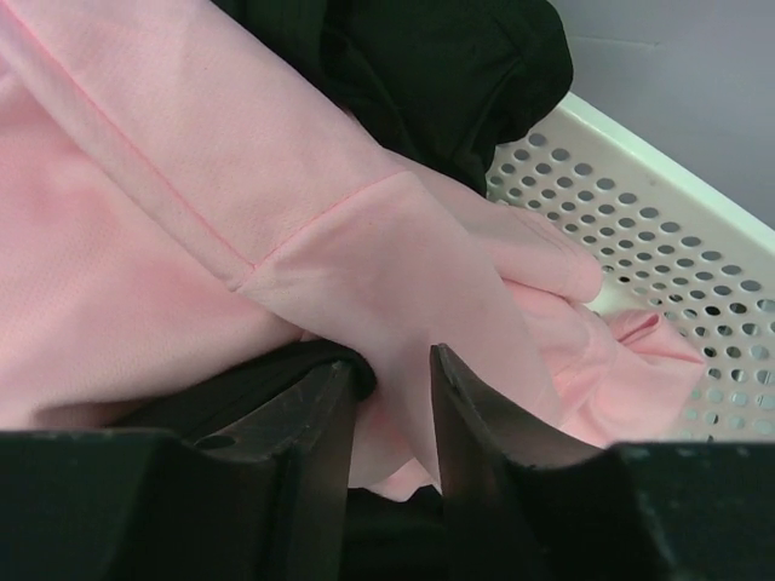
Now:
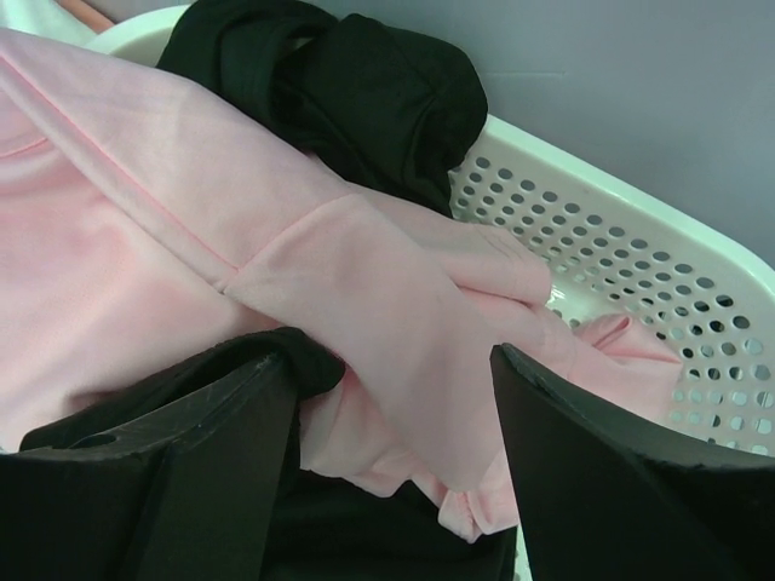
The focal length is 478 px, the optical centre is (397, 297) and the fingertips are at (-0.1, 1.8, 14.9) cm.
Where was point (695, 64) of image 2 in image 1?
out of view
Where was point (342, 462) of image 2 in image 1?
[368, 472]
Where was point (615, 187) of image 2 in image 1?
[686, 179]
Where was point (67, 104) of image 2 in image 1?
[24, 4]
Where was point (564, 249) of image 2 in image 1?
[601, 240]
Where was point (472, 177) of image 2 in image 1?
[518, 154]
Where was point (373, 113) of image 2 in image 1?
[438, 70]
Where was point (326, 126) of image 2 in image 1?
[371, 81]
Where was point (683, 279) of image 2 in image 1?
[727, 279]
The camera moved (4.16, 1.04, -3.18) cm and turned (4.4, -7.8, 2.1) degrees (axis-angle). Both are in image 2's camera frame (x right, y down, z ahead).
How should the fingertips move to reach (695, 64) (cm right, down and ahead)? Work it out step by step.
In image 1: out of view, so can't triangulate
Depth by eye ≈ 15.8 cm
Right of the camera ≈ 10.0 cm
Down from the camera ≈ -7.8 cm
From the fingertips = (right, down, depth) - fingertips = (10.0, -7.8, 15.8) - (-0.1, 1.8, 14.9) = (10.1, -9.6, 0.9) cm
Between the fingers? no
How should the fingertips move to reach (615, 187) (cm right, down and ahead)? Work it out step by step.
In image 1: (686, 179)
Lens distortion: small
Without the rotation = (686, 179) rotated by (-4.4, 7.8, -2.1) degrees = (773, 195)
Disparity in x = 773 - 615 = 158 px
Pixels from centre = 773 - 397 = 376 px
Depth = (focal length * move right - pixels from centre * move ahead) / disparity = (478 * 4.16 - 376 * (-3.18)) / 158 = (1988.48 - (-1195.68)) / 158 = 3184.16 / 158 = 20.2 cm
Right of the camera = (x - centre x) * depth / focal length = (615 - 397) * 20.2 / 478 = 9.2 cm
Down from the camera = (y - centre y) * depth / focal length = (187 - 297) * 20.2 / 478 = -4.6 cm
From the fingertips = (right, down, depth) - fingertips = (9.2, -4.6, 20.2) - (-0.1, 1.8, 14.9) = (9.3, -6.4, 5.3) cm
Between the fingers? no
